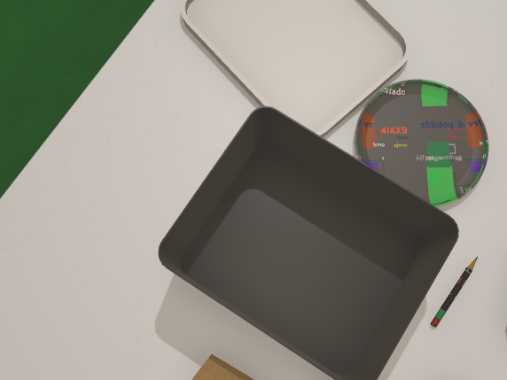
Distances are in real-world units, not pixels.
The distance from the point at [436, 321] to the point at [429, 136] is 0.225 m.
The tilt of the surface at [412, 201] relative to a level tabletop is 90 degrees.
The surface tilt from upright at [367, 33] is 90 degrees.
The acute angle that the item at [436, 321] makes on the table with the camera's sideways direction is 53 degrees.
